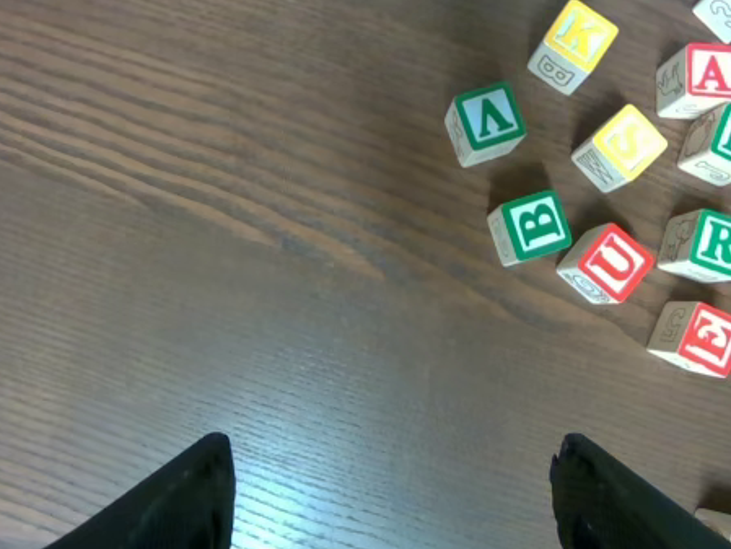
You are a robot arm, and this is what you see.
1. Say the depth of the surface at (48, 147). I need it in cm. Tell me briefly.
I'd say 29.3 cm.
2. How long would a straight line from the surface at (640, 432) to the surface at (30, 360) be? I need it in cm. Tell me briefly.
About 33.1 cm, straight-line.
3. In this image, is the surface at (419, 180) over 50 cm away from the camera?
nope
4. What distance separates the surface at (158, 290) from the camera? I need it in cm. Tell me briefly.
Estimated at 28.7 cm.
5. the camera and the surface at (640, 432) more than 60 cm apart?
nope
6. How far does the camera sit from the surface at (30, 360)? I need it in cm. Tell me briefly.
About 28.4 cm.
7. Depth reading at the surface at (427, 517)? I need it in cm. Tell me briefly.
Depth: 27.9 cm.
